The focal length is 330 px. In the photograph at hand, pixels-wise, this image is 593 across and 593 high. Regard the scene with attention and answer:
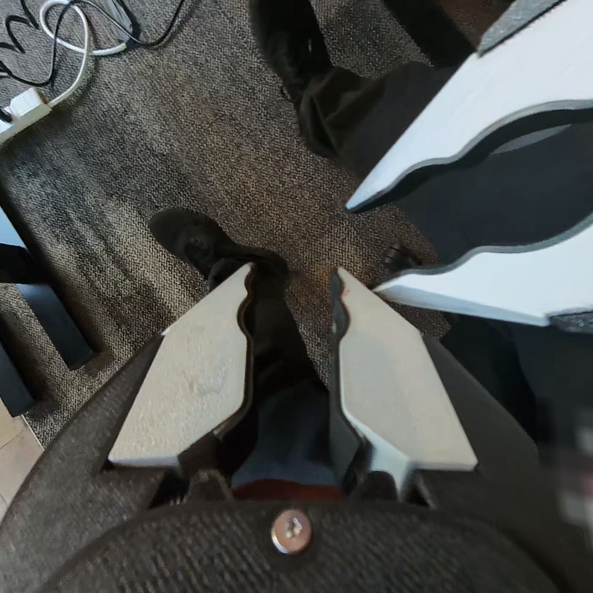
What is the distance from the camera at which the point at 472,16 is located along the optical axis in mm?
706

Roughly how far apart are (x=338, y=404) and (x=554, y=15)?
0.10m

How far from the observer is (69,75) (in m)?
0.81

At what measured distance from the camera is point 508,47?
0.279ft

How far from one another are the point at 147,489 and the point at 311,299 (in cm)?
68.4

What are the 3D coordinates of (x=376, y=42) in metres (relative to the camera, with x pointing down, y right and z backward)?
(-0.552, 0.173, -0.730)

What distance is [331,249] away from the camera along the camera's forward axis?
73.5 centimetres

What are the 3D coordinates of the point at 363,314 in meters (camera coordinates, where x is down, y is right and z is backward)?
(0.006, 0.021, -0.102)

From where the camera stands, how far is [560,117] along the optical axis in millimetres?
80

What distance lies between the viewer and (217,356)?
0.286ft

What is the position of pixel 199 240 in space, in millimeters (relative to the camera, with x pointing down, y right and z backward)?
(-100, -178, -609)

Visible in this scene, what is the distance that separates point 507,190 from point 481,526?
0.760 feet

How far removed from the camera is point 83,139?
804mm

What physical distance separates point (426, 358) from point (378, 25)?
89.5 cm

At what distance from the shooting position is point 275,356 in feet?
1.08

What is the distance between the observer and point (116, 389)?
77mm
